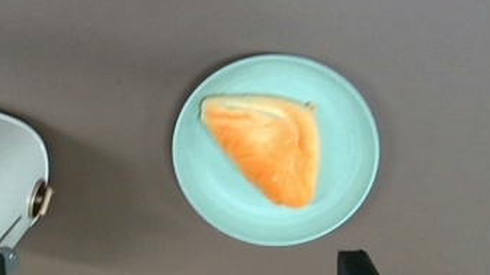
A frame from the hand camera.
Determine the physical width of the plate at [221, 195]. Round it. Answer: ~8 in
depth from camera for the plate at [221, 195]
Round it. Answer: ~23 in
